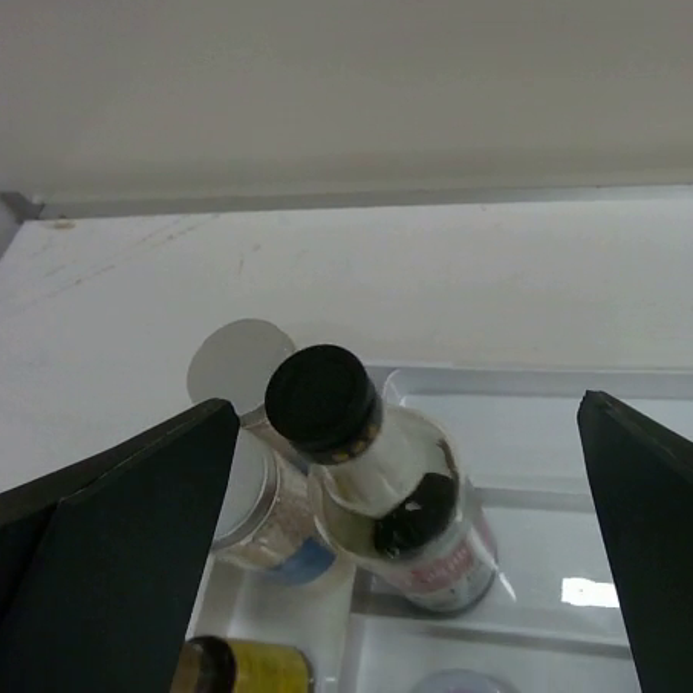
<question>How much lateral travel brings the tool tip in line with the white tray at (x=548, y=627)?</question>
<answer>77 mm right</answer>
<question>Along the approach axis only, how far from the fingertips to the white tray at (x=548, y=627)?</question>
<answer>11 mm</answer>
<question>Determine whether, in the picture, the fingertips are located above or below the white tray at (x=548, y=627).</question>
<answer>above</answer>
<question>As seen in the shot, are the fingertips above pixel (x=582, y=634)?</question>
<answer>yes</answer>
